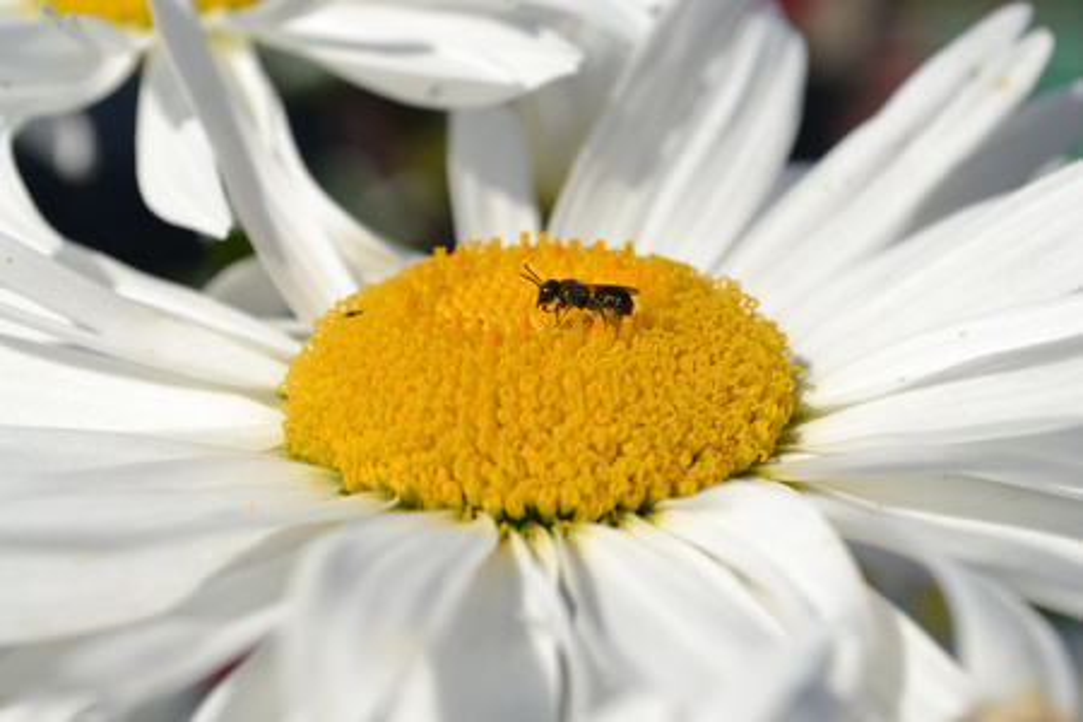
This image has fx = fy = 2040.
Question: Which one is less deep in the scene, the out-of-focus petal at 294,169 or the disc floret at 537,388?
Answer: From the camera's viewpoint, the closer of the out-of-focus petal at 294,169 and the disc floret at 537,388 is the disc floret.

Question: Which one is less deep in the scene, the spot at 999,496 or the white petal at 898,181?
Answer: From the camera's viewpoint, the closer of the spot at 999,496 and the white petal at 898,181 is the spot at 999,496.

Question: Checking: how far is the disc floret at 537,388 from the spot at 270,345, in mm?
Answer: The direct distance between the disc floret at 537,388 and the spot at 270,345 works out to 20 mm.

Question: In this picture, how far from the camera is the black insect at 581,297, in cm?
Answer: From the lens, the black insect at 581,297 is about 10.4 cm away.

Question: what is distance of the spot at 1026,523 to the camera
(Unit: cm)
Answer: From the lens, the spot at 1026,523 is about 9.6 cm away.

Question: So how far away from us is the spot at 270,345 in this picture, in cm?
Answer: Along the camera's viewing axis, the spot at 270,345 is 11.2 cm out.

